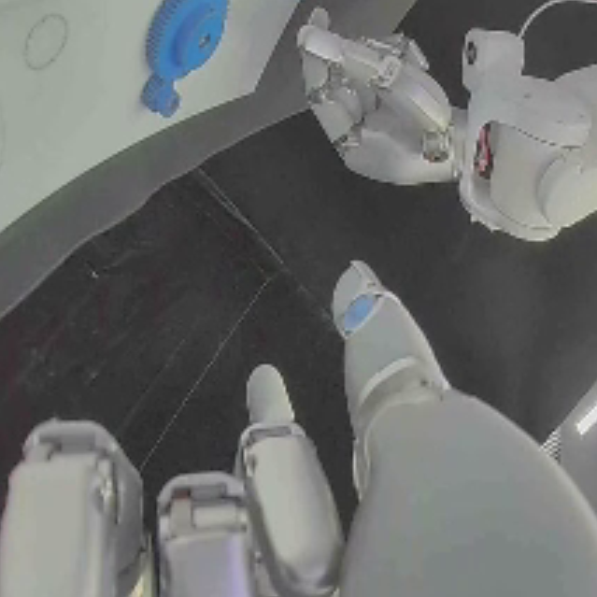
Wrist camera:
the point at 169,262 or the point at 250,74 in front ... point at 250,74
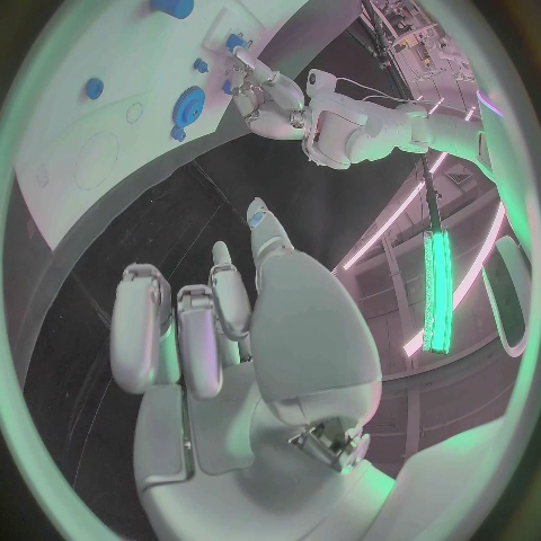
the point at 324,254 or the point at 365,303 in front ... point at 324,254
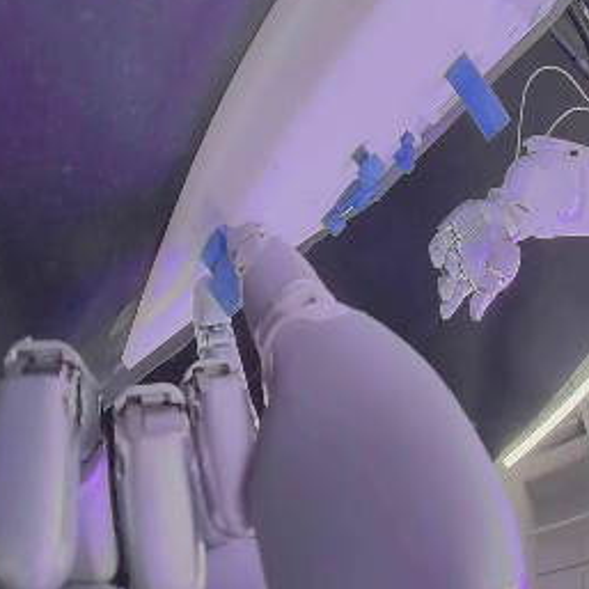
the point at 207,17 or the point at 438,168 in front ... point at 207,17
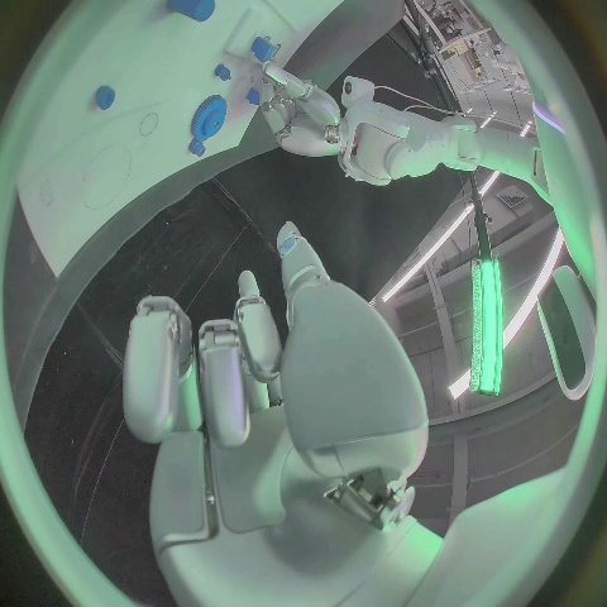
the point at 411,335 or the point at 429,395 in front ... point at 429,395
